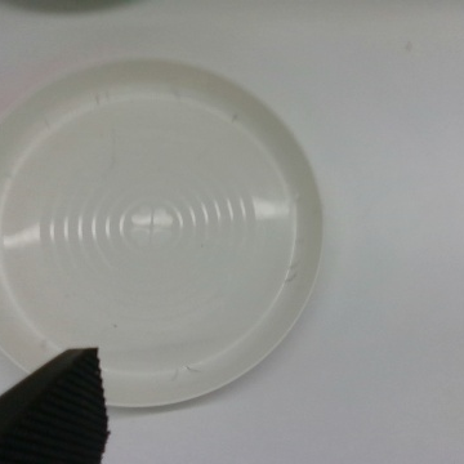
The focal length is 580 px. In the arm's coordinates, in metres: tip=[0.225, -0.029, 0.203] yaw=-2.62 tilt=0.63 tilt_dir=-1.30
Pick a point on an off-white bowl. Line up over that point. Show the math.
Off-white bowl: at (139, 231)
Spot straight below the gripper: (230, 387)
Error right in the picture ~ -0.050 m
Error up in the picture ~ 0.080 m
Picture right, in the arm's axes = (cos(yaw), sin(yaw)) = (cos(-2.62), sin(-2.62)) = (-0.867, -0.498)
Picture up, in the arm's axes = (-sin(yaw), cos(yaw)) = (0.498, -0.867)
Move = error right * picture right + error up * picture up = -0.050 * (-0.867, -0.498) + 0.080 * (0.498, -0.867) = (0.083, -0.044) m
Goal = tip + move = (0.225, -0.029) + (0.083, -0.044) = (0.308, -0.073) m
Length of the move = sqrt(0.083**2 + (-0.044)**2) = 0.094 m
Already lined up (within 0.02 m)? 0.094 >= 0.02, so no
